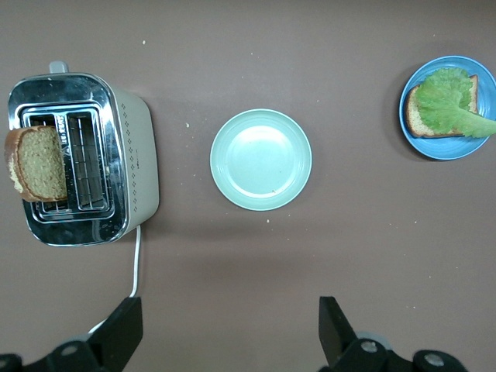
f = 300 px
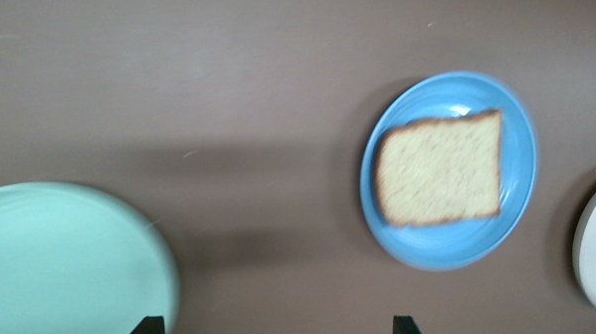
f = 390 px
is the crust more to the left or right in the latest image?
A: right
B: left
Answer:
A
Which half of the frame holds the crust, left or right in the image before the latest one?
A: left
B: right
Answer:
A
